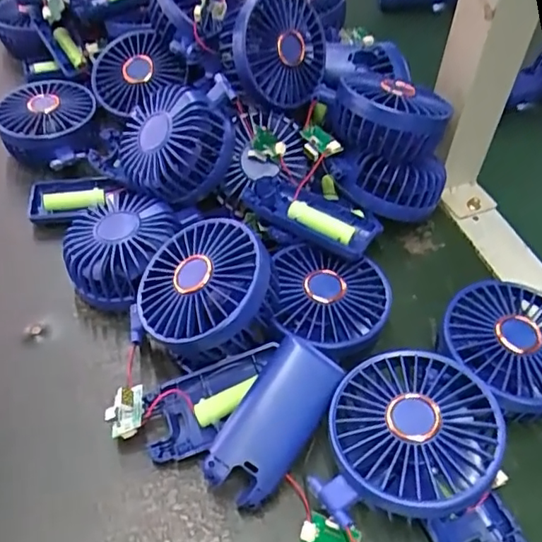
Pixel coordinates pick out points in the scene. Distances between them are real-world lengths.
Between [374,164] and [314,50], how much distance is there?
0.12 metres

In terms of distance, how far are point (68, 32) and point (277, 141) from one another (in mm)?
291

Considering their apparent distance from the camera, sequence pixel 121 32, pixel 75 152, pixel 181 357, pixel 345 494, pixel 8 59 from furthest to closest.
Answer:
1. pixel 8 59
2. pixel 121 32
3. pixel 75 152
4. pixel 181 357
5. pixel 345 494

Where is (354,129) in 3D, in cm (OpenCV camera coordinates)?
(6.4, -10.8, 42.4)

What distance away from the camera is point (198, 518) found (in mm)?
314

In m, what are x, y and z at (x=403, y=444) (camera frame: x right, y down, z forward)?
(0.067, 0.088, 0.288)

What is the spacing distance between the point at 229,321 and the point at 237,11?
0.26 m

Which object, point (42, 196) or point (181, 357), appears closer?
point (181, 357)

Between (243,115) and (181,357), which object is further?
(243,115)

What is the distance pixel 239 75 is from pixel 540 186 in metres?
0.44

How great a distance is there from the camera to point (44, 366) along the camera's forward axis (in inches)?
14.66

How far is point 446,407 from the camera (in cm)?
29.8

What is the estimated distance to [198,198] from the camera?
0.42m

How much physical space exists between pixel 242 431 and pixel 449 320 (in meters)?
0.15

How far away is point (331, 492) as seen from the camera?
0.964ft

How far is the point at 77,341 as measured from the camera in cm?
38.0

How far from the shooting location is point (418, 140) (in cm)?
41.7

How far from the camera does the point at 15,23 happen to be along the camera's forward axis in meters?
0.55

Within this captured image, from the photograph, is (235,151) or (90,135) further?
(90,135)

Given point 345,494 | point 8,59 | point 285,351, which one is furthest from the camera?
point 8,59

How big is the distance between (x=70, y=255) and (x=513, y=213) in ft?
1.78

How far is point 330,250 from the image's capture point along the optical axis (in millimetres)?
386

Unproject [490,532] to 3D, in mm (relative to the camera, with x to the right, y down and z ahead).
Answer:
(120, 143, 312)
